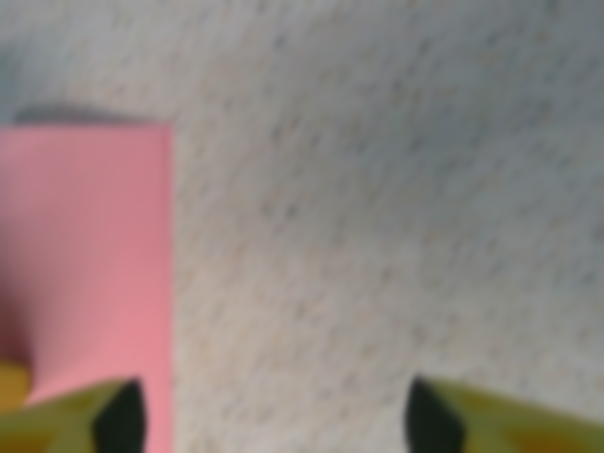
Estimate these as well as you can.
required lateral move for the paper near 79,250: left
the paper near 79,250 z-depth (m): 0.211
